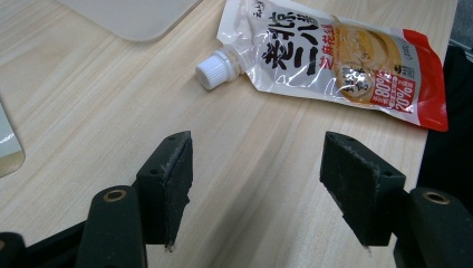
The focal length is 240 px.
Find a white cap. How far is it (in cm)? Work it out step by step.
Location: (214, 69)
Edges: (197, 77), (230, 61)
Span in pixels = √((230 − 197)² + (77 − 61)²) = 37 px
True span ≈ 2.3 cm
Distance from the camera = focal length × true span / span in pixels = 240 × 2.3 / 37 = 14.9 cm
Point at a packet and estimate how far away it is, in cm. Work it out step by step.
Location: (309, 54)
Edges: (219, 39), (442, 79)
Span in pixels = √((442 − 219)² + (79 − 39)²) = 227 px
True span ≈ 15.6 cm
Distance from the camera = focal length × true span / span in pixels = 240 × 15.6 / 227 = 16.5 cm
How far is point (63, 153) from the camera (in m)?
0.136
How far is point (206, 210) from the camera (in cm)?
13.1
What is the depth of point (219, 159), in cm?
14.3
